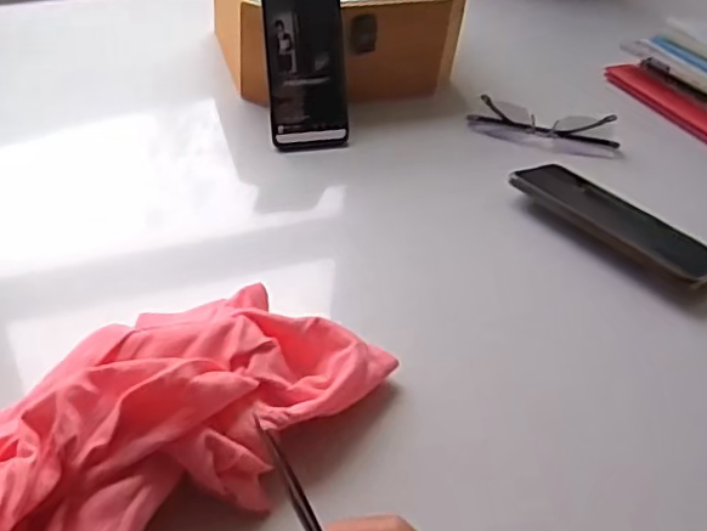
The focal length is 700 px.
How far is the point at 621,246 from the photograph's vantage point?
0.59m

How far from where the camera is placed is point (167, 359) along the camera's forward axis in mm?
377

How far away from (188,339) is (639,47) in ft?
2.18

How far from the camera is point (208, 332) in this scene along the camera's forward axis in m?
0.41

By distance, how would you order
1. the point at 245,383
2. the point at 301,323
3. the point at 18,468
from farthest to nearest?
the point at 301,323 → the point at 245,383 → the point at 18,468

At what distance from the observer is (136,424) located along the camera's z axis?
36.4 cm

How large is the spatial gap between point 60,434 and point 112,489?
0.127 feet

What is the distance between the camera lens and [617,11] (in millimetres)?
1096

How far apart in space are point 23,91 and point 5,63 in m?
0.08

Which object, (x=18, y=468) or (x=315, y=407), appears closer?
(x=18, y=468)

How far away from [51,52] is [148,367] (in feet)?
4.81

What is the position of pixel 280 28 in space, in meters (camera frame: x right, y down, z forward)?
(-0.071, -0.224, 0.645)

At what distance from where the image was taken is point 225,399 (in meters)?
0.39

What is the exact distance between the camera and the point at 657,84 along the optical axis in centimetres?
82.4

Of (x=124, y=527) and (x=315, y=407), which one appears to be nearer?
(x=124, y=527)

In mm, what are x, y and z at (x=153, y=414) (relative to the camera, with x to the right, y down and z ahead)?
(-106, 78, 365)

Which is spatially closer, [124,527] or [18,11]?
[124,527]

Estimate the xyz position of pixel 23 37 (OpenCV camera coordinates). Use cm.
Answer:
(-78.0, -53.8, 152.0)

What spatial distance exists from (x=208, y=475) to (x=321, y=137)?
38.9 centimetres

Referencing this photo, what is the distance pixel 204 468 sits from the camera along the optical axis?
0.37 m

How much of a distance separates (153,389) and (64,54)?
1.48 m

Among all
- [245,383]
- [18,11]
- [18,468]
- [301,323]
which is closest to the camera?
[18,468]

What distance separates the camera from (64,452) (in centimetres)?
34.9
